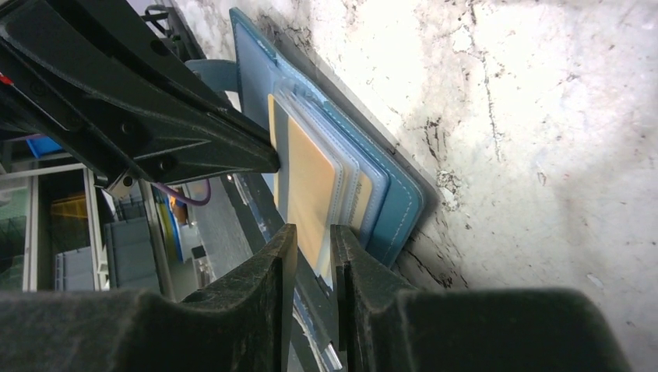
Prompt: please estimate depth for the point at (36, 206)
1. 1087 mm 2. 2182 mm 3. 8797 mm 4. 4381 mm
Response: 2.

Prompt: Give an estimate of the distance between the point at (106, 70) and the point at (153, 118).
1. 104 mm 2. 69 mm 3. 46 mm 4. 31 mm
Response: 4.

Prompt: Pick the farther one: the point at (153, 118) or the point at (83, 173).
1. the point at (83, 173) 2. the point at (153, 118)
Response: 1.

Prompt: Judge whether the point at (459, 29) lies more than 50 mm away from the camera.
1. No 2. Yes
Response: 2.

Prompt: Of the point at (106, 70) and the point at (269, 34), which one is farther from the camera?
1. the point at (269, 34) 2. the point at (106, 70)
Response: 1.

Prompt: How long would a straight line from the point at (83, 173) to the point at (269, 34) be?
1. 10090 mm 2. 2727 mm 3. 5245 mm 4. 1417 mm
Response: 2.

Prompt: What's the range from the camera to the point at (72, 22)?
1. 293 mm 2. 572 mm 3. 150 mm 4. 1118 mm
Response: 3.

